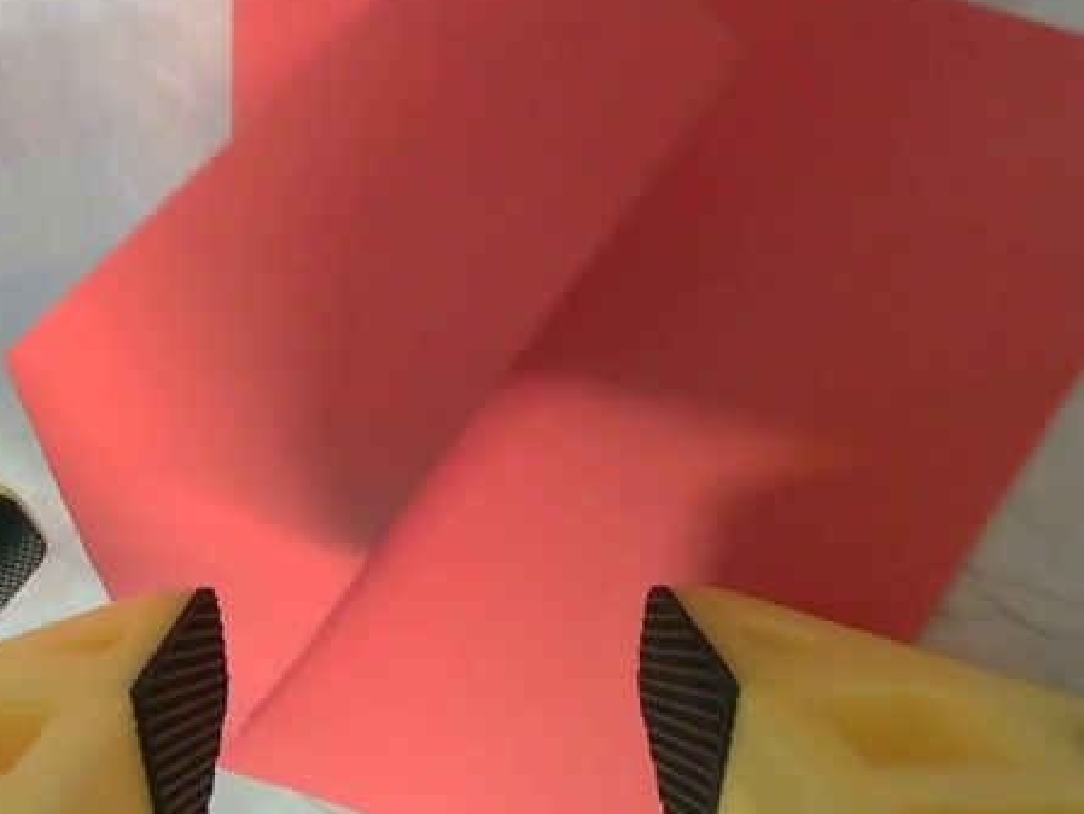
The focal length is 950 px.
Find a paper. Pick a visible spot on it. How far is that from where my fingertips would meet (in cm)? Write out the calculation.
Where the fingertips would meet: pixel (431, 634), depth ~ 9.3 cm
Paper: pixel (669, 298), depth ~ 8.8 cm
Ahead = object depth - fingertip depth = 8.8 - 9.3 = -0.5 cm
Right of the fingertips ~ 2.2 cm
Down from the fingertips ~ -3.3 cm
Straight-line distance = sqrt(ahead**2 + right**2 + down**2) = sqrt((-0.5)**2 + 2.2**2 + (-3.3)**2) = 4.0 cm
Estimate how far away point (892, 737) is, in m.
0.070
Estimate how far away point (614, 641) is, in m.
0.107
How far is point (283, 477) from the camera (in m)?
0.117
